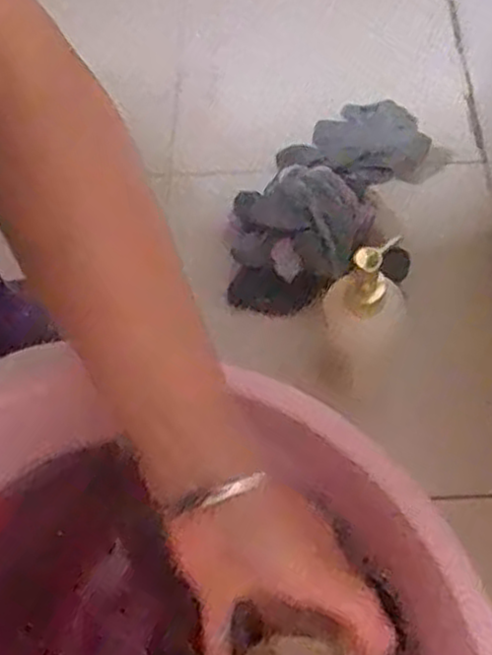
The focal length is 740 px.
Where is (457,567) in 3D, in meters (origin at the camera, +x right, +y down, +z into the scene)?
(0.107, 0.118, 0.386)

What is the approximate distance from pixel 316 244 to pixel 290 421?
206mm

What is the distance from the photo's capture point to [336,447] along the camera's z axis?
417 mm

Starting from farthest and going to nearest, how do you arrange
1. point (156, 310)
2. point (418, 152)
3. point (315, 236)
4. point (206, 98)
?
point (206, 98) > point (418, 152) > point (315, 236) > point (156, 310)

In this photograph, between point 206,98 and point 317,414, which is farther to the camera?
point 206,98

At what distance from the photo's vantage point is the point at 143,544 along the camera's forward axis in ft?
1.615

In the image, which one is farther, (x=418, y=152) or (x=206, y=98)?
(x=206, y=98)

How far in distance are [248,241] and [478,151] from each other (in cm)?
24.2

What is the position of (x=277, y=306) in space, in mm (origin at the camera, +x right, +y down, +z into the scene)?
(27, -19, 616)

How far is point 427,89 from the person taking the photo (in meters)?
0.712

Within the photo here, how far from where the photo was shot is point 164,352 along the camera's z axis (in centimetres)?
34.0

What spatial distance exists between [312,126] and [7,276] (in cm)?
31.6

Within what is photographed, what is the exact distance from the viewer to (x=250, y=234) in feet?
2.031

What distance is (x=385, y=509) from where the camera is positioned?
0.410 metres

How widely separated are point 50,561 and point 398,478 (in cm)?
22.3

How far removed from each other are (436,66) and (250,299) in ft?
1.088

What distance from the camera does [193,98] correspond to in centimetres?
72.9

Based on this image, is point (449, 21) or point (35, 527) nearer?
point (35, 527)

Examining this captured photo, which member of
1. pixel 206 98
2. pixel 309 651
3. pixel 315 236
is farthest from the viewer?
pixel 206 98

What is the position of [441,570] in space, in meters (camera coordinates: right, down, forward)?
(0.100, 0.121, 0.392)

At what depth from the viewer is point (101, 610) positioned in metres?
0.483

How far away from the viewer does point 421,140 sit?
654 millimetres

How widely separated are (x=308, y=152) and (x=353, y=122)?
54 millimetres
